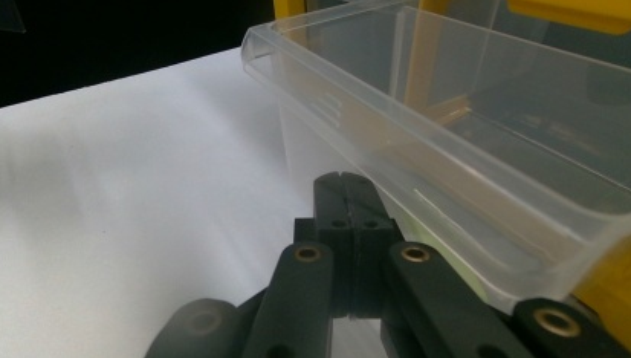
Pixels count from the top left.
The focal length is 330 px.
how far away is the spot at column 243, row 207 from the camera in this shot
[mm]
197 millimeters
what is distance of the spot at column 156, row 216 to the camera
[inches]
7.7 inches
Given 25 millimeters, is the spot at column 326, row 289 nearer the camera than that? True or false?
false
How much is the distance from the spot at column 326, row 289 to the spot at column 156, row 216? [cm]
16.6 centimeters
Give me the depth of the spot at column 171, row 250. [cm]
17.6 centimeters
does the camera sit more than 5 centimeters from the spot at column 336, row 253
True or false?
true
